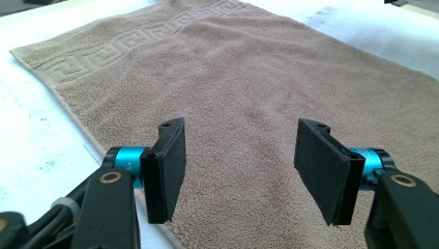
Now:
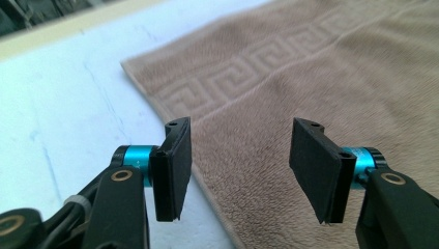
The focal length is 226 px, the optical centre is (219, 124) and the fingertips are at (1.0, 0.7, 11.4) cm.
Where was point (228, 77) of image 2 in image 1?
[98, 54]
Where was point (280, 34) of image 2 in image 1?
[141, 28]
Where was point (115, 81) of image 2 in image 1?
[5, 64]
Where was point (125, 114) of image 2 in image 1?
[15, 85]
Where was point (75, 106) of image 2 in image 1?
out of view
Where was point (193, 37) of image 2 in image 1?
[75, 33]
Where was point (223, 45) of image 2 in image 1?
[98, 36]
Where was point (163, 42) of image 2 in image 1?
[50, 37]
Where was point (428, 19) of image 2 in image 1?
[237, 16]
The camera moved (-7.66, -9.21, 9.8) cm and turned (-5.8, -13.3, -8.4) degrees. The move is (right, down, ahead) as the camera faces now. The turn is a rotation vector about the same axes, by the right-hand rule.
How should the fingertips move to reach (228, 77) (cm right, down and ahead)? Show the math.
In image 1: (98, 54)
Lens distortion: small
Without the rotation = (98, 54) rotated by (5.8, 13.3, 8.4) degrees = (168, 23)
Shift in x = 168 − 228 = -60 px
Pixels from centre = 168 − 219 = -51 px
Depth = (focal length × move right − pixels from centre × move ahead) ÷ shift = (226 × (-7.66) − (-51) × 9.8) ÷ (-60) = (-1731.16 − (-499.8)) ÷ (-60) = -1231.36 ÷ (-60) = 20.5 cm
Right of the camera = (x − centre x) × depth ÷ focal length = (228 − 219) × 20.5 ÷ 226 = 0.8 cm
Down from the camera = (y − centre y) × depth ÷ focal length = (77 − 124) × 20.5 ÷ 226 = -4.3 cm
Offset = (right, down, depth) − fingertips = (0.8, -4.3, 20.5) − (1.0, 0.7, 11.4) = (-0.2, -5.0, 9.1) cm
If I closed now, would that point be between the fingertips? no
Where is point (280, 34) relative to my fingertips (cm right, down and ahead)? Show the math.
In image 1: (141, 28)
Lens distortion: small
Without the rotation = (141, 28) rotated by (5.8, 13.3, 8.4) degrees = (210, -2)
Shift in x = 210 − 280 = -70 px
Pixels from centre = 210 − 219 = -9 px
Depth = (focal length × move right − pixels from centre × move ahead) ÷ shift = (226 × (-7.66) − (-9) × 9.8) ÷ (-70) = (-1731.16 − (-88.2)) ÷ (-70) = -1642.96 ÷ (-70) = 23.5 cm
Right of the camera = (x − centre x) × depth ÷ focal length = (280 − 219) × 23.5 ÷ 226 = 6.3 cm
Down from the camera = (y − centre y) × depth ÷ focal length = (34 − 124) × 23.5 ÷ 226 = -9.4 cm
Offset = (right, down, depth) − fingertips = (6.3, -9.4, 23.5) − (1.0, 0.7, 11.4) = (5.3, -10.1, 12.1) cm
If I closed now, would that point be between the fingertips? no
